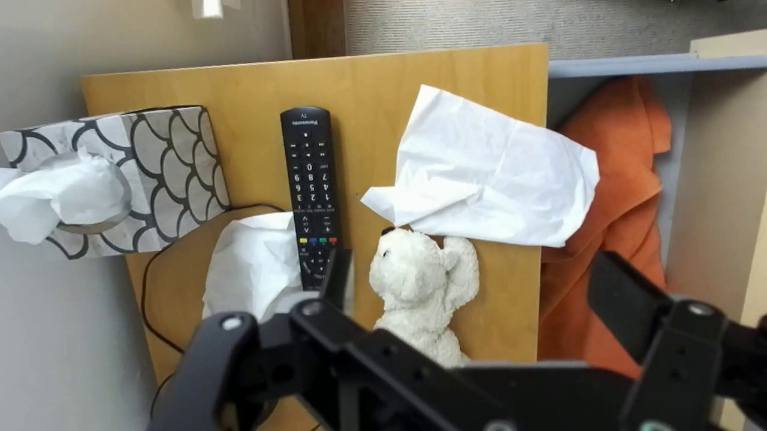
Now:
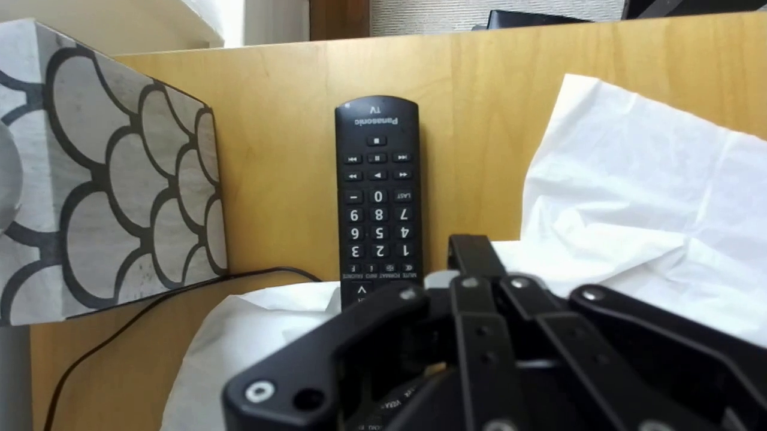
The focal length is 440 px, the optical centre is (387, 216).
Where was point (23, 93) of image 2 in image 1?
[123, 152]
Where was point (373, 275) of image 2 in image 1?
[310, 210]
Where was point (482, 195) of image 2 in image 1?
[374, 159]
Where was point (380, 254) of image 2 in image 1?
[313, 199]
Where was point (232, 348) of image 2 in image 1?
[237, 249]
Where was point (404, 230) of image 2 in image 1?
[325, 185]
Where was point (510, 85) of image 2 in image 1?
[388, 92]
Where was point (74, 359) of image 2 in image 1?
[150, 255]
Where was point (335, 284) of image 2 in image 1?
[291, 213]
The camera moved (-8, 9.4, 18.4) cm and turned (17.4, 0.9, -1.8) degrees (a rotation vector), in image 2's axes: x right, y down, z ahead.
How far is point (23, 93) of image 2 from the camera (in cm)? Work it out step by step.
Same point in image 1: (123, 152)
Lens distortion: small
Corrected for the turn = (123, 152) rotated by (-17.4, -0.9, 1.8) degrees = (114, 278)
Shift in y = 278 - 93 = 185 px
Pixels from centre = 278 - 216 = 62 px
Depth = (focal length * move down - pixels from centre * move ahead) / shift = (440 * 9.4 - 62 * 18.4) / 185 = (4136 - 1140.8) / 185 = 2995.2 / 185 = 16.2 cm
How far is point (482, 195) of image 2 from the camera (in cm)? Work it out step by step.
Same point in image 1: (374, 159)
Lens distortion: small
Corrected for the turn = (374, 159) rotated by (-17.4, -0.9, 1.8) degrees = (367, 293)
Shift in x = 367 - 482 = -115 px
Pixels from centre = 367 - 387 = -20 px
Depth = (focal length * move right - pixels from centre * move ahead) / shift = (440 * (-8) - (-20) * 18.4) / (-115) = (-3520 - (-368)) / (-115) = -3152 / (-115) = 27.4 cm
